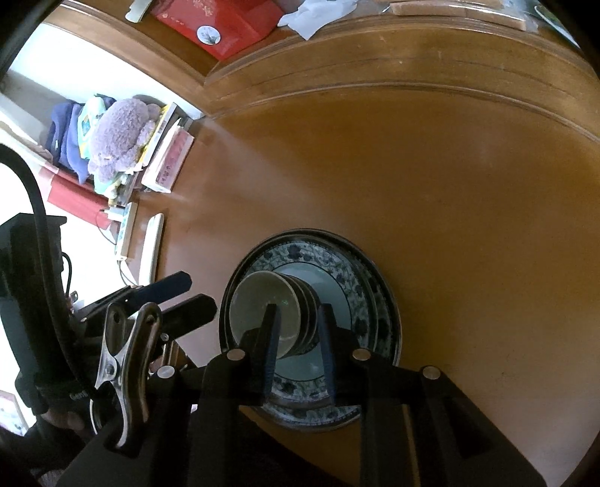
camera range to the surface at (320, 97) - 265 millimetres
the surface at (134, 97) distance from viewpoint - 403 millimetres
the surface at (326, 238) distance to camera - 201 millimetres
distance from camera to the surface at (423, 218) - 173 millimetres
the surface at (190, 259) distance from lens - 342 millimetres
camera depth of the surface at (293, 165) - 262 millimetres
